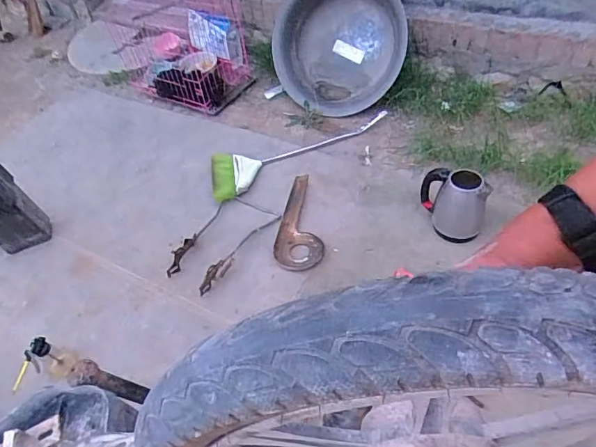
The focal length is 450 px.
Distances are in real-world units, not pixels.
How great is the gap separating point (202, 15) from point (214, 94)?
1.599ft

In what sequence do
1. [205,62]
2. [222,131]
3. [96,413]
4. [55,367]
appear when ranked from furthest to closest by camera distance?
[205,62], [222,131], [55,367], [96,413]

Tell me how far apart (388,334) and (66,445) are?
1.323ft

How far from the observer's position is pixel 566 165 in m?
1.40

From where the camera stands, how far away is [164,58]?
2205mm

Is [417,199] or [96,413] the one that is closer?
[96,413]

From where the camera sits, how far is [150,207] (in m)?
1.70

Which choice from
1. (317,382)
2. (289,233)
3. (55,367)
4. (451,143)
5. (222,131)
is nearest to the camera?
(317,382)

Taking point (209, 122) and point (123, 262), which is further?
point (209, 122)

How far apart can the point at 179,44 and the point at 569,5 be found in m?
1.65

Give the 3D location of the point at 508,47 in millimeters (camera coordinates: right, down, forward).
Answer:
(771, -644, 1642)

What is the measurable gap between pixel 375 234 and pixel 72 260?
1.05 meters

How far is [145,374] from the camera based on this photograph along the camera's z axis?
1.26 meters

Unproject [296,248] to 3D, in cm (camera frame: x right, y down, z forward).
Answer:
(-0.6, 8.1, 146.6)

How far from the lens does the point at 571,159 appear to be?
139.2 cm

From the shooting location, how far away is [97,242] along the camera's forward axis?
160.5cm

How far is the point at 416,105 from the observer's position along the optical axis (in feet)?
6.00

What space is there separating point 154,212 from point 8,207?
467 mm

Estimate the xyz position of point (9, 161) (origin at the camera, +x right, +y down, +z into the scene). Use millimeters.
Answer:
(-1345, -287, 2089)

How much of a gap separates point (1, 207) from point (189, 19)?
1.28 metres

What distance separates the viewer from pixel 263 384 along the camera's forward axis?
19.0 cm

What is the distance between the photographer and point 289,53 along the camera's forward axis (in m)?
2.12

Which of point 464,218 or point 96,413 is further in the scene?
point 464,218
